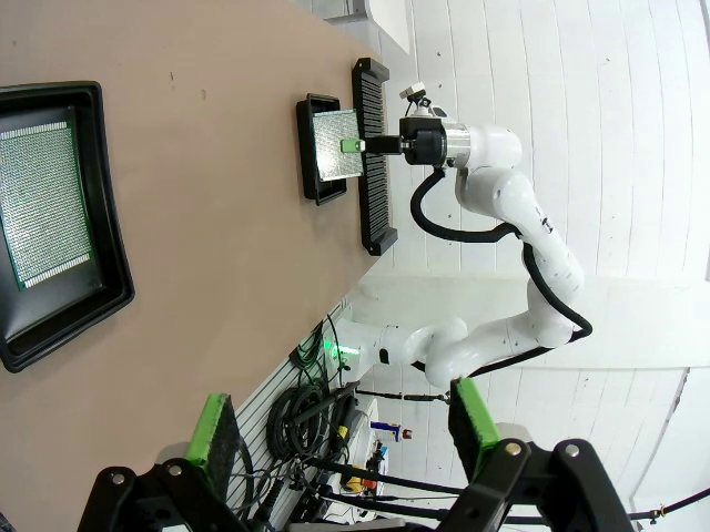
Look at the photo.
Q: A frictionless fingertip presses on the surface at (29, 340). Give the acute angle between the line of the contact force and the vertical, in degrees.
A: 77
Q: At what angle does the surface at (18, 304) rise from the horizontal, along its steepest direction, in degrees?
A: 2
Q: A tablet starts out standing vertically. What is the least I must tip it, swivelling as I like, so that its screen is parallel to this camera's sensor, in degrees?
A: 19
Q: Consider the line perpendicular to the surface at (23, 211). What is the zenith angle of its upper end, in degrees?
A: 2
